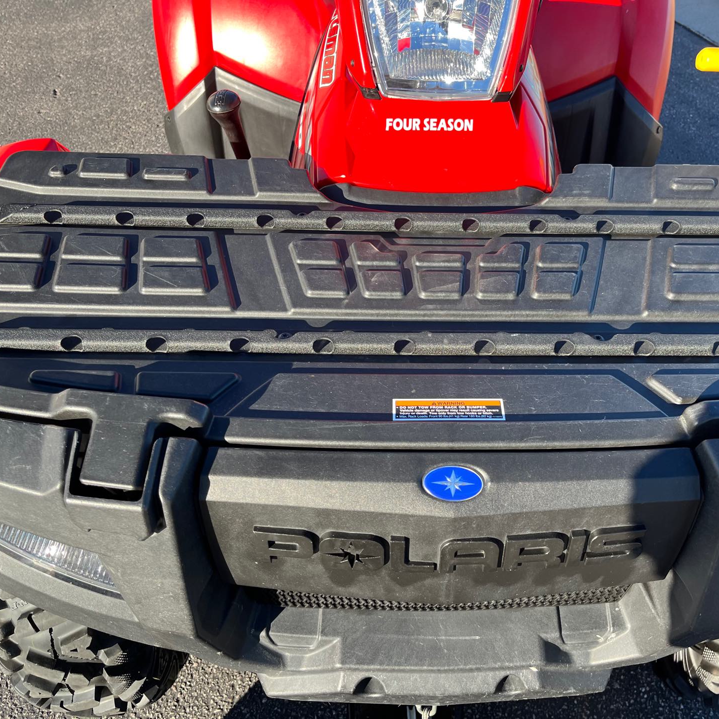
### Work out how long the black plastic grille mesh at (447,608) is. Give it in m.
Around 0.376 meters.

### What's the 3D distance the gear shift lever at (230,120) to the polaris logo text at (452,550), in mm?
Around 652 millimeters.

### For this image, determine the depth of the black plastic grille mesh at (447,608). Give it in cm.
Around 113.3 centimeters.

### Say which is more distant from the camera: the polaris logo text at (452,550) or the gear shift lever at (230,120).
The gear shift lever.

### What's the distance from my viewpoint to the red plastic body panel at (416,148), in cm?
Around 125.9 centimeters.

